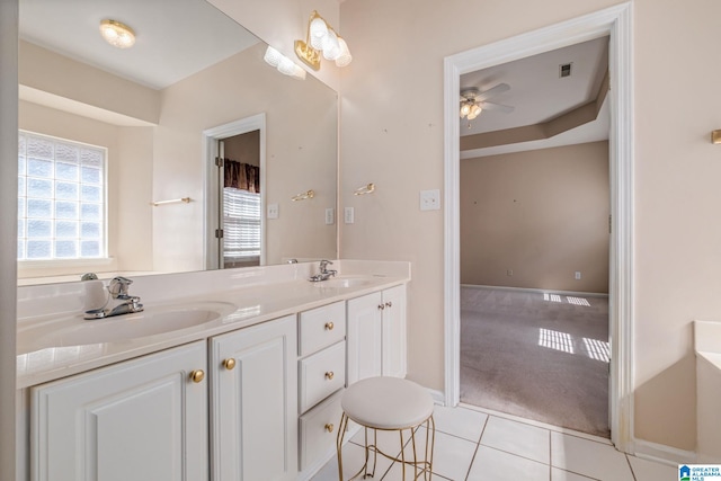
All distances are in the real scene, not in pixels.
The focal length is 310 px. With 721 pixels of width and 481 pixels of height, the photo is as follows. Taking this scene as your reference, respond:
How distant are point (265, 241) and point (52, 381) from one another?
47.0 inches

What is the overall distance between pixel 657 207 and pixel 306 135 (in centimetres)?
190

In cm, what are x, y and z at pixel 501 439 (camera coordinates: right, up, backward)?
(71, -101, -154)

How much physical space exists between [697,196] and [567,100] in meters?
3.38

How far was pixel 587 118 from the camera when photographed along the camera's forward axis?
4160 mm

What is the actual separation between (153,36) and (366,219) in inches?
55.9

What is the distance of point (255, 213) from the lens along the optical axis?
168 cm

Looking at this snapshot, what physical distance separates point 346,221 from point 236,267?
91cm

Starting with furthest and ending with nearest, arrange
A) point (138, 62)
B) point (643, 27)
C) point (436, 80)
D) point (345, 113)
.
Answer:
1. point (345, 113)
2. point (436, 80)
3. point (643, 27)
4. point (138, 62)

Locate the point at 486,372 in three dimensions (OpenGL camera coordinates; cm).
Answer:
(95, -99, -230)

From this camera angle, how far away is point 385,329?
1699mm

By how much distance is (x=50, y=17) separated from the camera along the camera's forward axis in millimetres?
929

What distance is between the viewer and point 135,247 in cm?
115

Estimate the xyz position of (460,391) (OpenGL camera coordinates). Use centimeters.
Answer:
(66, -100, -202)

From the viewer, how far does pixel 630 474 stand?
131cm

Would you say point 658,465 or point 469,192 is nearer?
point 658,465

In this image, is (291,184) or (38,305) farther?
(291,184)

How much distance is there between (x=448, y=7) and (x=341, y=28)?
2.62 ft

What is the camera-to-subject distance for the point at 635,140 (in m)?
1.41

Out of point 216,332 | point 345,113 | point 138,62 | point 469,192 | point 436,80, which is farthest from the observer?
point 469,192

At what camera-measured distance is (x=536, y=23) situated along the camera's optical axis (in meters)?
1.62

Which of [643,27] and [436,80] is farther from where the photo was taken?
[436,80]

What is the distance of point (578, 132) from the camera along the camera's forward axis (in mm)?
4645
